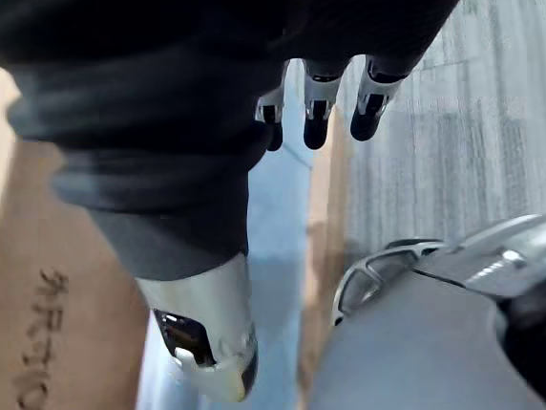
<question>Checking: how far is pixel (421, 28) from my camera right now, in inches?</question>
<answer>Approximately 2.9 inches</answer>
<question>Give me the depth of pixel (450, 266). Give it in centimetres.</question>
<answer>Approximately 11.1 centimetres</answer>
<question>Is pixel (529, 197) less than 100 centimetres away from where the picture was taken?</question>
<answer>Yes</answer>
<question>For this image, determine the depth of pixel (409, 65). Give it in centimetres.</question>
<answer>Approximately 11.2 centimetres</answer>
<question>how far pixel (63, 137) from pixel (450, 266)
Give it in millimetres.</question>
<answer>Approximately 127 millimetres</answer>
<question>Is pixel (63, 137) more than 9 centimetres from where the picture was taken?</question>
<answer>No</answer>
